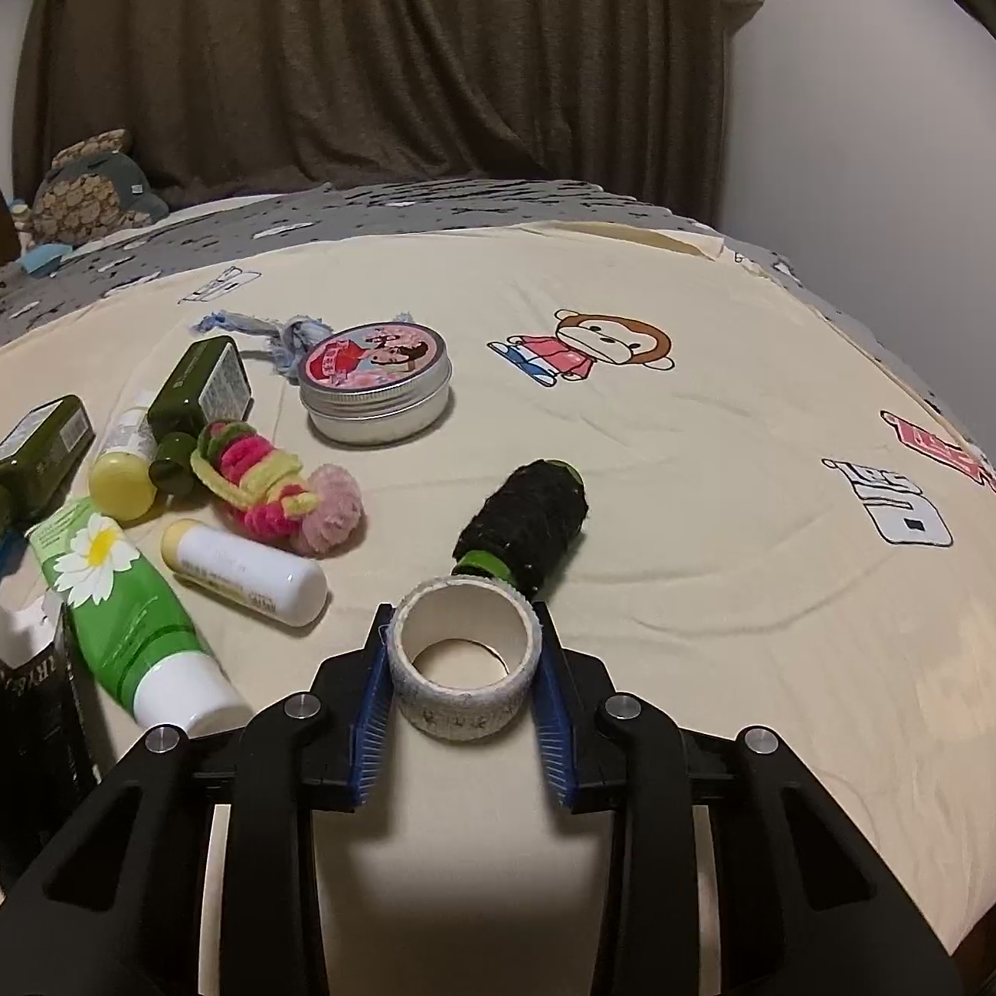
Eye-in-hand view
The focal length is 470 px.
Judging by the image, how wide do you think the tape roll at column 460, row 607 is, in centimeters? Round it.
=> That'd be about 3 cm.
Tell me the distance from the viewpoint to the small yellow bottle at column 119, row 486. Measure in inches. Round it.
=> It's roughly 6 in from the lens.
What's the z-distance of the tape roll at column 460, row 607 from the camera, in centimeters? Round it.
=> I'd estimate 11 cm.
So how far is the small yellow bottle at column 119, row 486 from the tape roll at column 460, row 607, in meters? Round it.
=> Around 0.15 m.
